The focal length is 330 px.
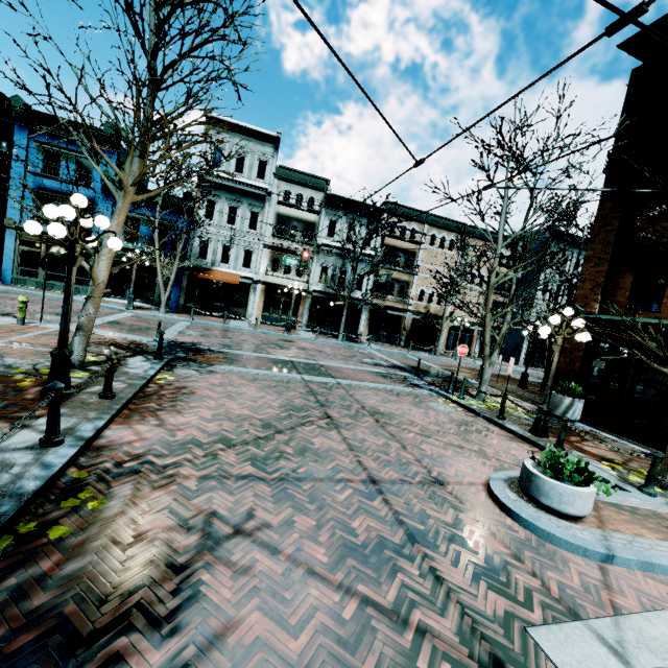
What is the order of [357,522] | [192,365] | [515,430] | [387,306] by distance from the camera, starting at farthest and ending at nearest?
[387,306], [192,365], [515,430], [357,522]

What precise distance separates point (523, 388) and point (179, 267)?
21.7 meters

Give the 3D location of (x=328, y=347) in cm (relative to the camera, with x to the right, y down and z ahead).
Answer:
(-37, 84, 2141)

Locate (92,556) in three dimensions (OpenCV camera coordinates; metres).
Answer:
(-2.28, 2.11, 3.16)

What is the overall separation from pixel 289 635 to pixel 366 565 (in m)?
1.17

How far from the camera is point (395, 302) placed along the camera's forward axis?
28.1 meters

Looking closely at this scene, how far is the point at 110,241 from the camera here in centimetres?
607

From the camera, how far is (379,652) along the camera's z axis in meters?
2.76

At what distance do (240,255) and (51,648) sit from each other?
83.1 feet

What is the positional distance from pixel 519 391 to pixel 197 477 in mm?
16415

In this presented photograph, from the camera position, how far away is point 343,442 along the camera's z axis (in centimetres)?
691

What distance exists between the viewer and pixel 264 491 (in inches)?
185

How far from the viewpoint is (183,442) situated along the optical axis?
5664mm

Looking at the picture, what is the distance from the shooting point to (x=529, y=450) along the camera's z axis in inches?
337

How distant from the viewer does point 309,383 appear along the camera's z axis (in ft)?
36.7

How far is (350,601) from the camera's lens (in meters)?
3.19

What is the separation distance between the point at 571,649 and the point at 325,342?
67.4 feet

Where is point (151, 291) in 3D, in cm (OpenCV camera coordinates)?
(-1351, -314, 2478)

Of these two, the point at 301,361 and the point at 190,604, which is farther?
the point at 301,361

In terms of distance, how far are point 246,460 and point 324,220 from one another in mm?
24236

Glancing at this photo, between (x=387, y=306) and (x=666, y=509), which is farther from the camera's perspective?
(x=387, y=306)

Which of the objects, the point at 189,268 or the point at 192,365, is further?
the point at 189,268

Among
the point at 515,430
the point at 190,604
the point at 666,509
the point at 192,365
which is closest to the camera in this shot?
the point at 190,604
